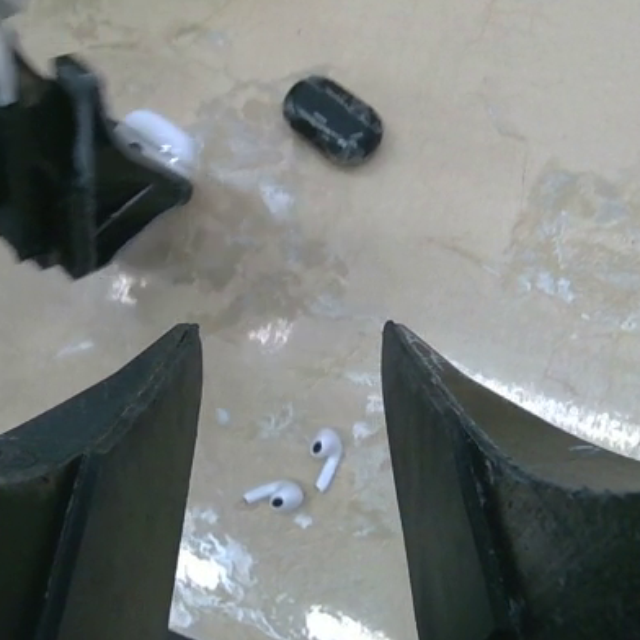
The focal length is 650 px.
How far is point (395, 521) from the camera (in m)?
0.32
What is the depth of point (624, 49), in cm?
38.0
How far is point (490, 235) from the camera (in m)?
0.36
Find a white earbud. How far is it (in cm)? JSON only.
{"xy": [327, 448], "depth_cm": 32.7}
